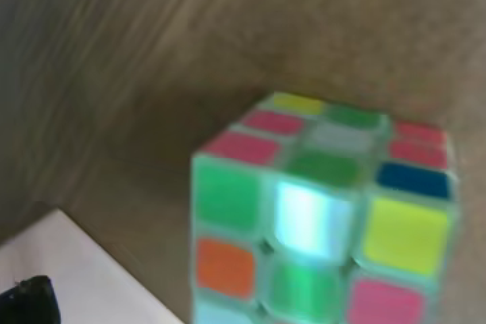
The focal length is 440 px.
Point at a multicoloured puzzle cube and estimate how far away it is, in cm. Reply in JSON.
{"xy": [326, 207], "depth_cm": 9.1}
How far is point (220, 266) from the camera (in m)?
0.105
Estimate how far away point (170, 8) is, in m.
0.145
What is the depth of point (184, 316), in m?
0.194
